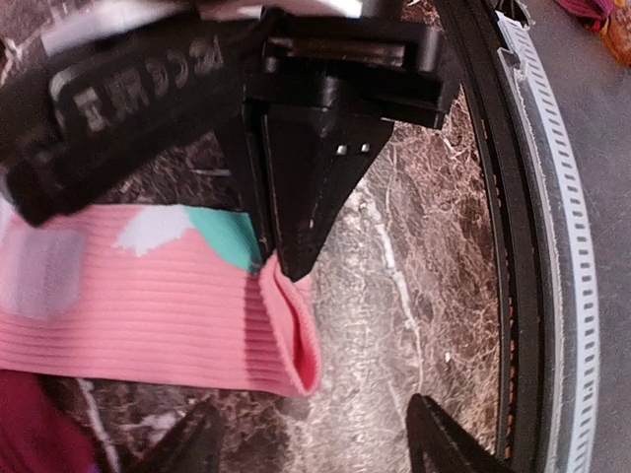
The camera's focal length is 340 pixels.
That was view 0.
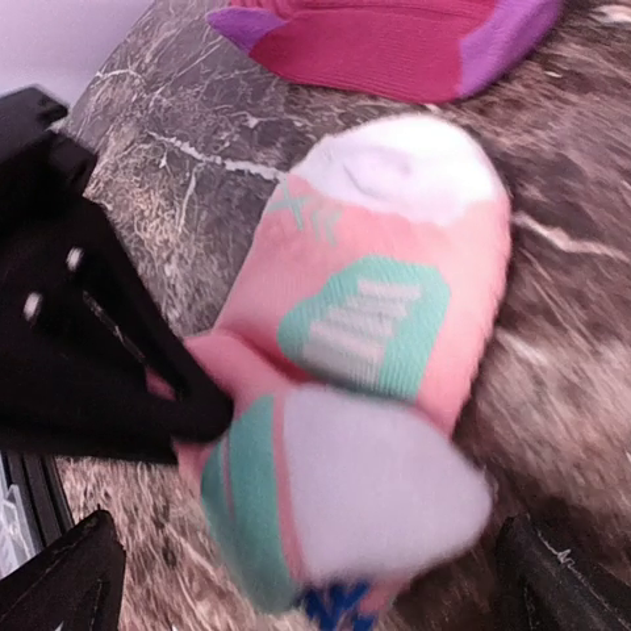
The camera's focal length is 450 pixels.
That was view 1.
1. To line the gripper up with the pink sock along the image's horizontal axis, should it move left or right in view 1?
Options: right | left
right
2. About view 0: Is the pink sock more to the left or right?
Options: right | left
left
